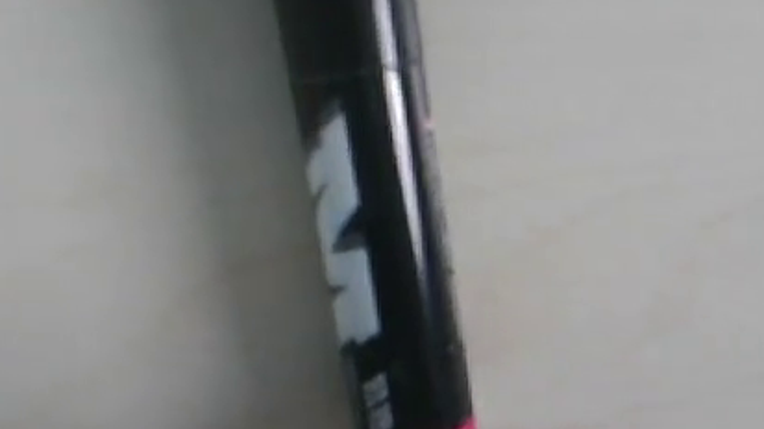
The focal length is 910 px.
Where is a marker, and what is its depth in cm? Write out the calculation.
Location: (398, 315)
Opposite edges: (337, 342), (455, 319)
Span in the image = √((455 − 337)² + (342 − 319)²) = 120 px
Actual span ≈ 1.3 cm
Distance = focal length × actual span ÷ span in the image = 910 × 1.3 ÷ 120 = 9.9 cm
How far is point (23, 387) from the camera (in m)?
0.11
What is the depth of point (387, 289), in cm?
9.6
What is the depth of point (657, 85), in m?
0.11
